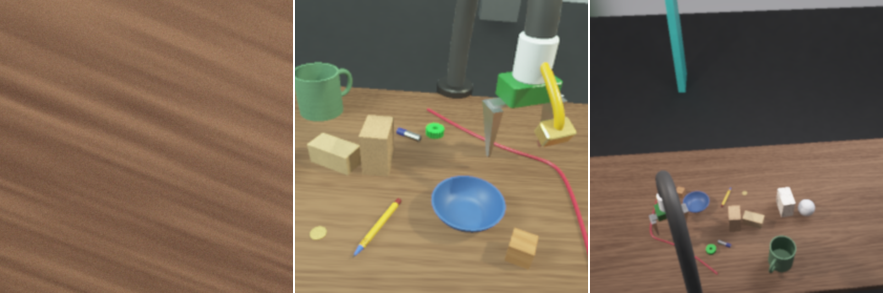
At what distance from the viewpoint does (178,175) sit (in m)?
0.121

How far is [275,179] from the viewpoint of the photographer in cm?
12.1

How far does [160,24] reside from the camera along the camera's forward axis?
0.362 ft

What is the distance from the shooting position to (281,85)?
11.4cm

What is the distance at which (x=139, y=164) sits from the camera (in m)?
0.121

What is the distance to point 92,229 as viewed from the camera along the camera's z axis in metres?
0.126

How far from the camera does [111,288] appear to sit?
5.19 inches
